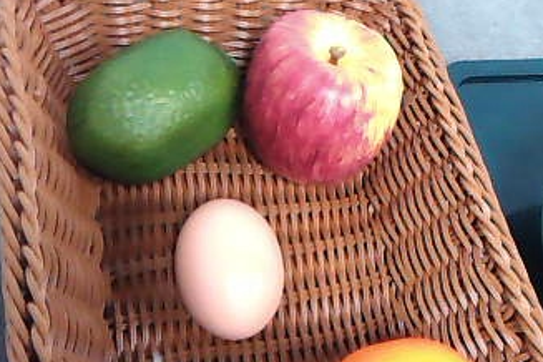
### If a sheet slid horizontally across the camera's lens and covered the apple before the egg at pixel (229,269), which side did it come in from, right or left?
right

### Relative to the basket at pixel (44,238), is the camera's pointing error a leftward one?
no

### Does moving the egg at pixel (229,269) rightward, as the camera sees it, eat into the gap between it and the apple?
yes

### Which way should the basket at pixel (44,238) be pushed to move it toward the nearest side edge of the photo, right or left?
left

